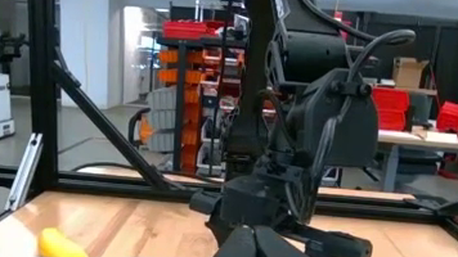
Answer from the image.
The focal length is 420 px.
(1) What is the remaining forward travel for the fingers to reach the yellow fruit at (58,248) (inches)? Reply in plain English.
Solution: Projected onto the approach axis, the distance from the fingertips to the yellow fruit at (58,248) comes to 13 inches.
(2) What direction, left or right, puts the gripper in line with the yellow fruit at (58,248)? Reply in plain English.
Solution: In the photo, the yellow fruit at (58,248) is found to the left of the gripper.
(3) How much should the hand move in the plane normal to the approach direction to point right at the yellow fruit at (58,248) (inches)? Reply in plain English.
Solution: The alignment correction needed for the yellow fruit at (58,248) in the tool frame is 7 inches left and 8 inches down.
